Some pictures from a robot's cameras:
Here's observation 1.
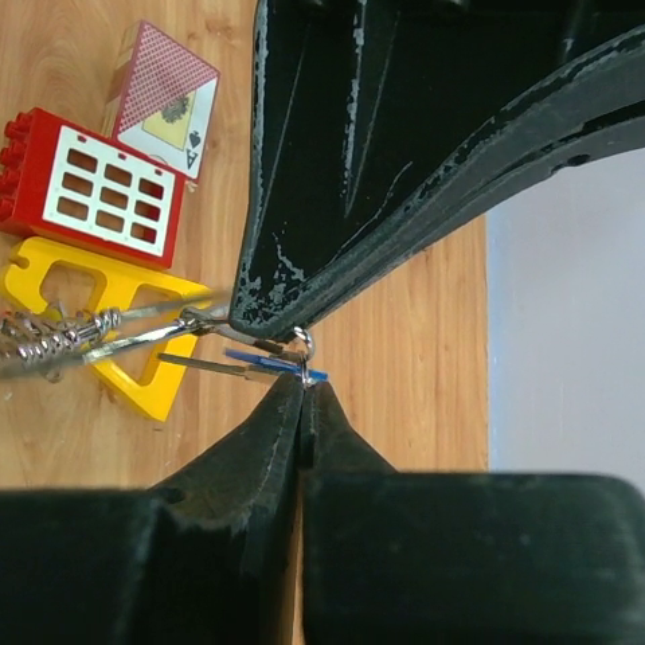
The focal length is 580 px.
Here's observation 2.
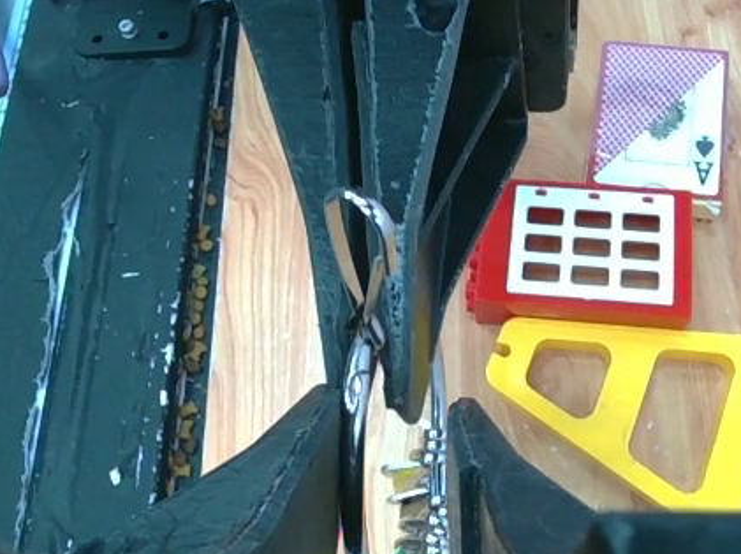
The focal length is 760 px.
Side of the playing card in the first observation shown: left.
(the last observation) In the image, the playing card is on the right.
